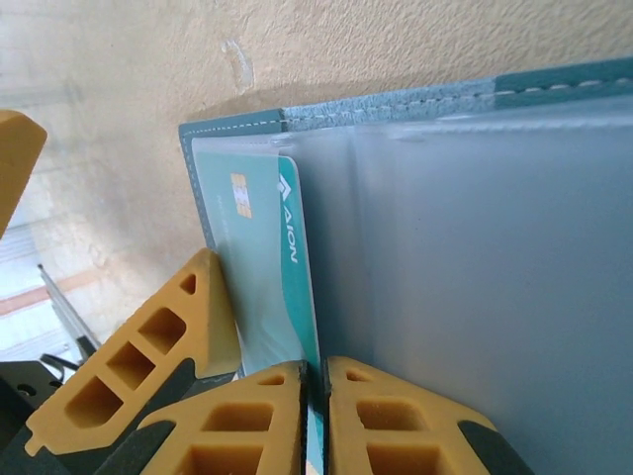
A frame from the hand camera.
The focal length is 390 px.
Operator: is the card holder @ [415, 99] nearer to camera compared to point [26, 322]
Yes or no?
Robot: yes
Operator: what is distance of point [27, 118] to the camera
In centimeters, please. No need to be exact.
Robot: Its depth is about 15 cm.
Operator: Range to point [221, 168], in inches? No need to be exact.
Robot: I'd estimate 4 in.
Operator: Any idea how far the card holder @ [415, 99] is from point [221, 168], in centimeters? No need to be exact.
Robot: approx 6 cm
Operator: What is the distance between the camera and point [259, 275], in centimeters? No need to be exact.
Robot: Close to 10 cm.
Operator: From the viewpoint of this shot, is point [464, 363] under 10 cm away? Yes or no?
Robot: yes
